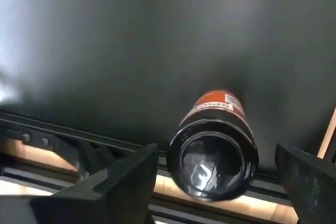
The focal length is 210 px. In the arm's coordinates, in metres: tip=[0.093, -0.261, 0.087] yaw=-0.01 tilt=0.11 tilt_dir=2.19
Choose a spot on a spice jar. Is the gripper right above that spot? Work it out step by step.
Spice jar: at (215, 111)
Going straight down, the gripper lands at: (218, 151)
Gap right in the image ≈ -0.001 m
Gap up in the image ≈ 0.022 m
Image right, in the arm's axes = (cos(yaw), sin(yaw)) = (cos(-0.01), sin(-0.01)) = (1.000, -0.010)
Image up, in the arm's axes = (-sin(yaw), cos(yaw)) = (0.010, 1.000)
Move = gap right * image right + gap up * image up = -0.001 * (1.000, -0.010) + 0.022 * (0.010, 1.000) = (-0.001, 0.022) m
New position = tip + move = (0.093, -0.261) + (-0.001, 0.022) = (0.092, -0.239) m
Length of the move = sqrt((-0.001)^2 + 0.022^2) = 0.022 m
Lined up (within 0.02 m)? 0.022 >= 0.02, so no
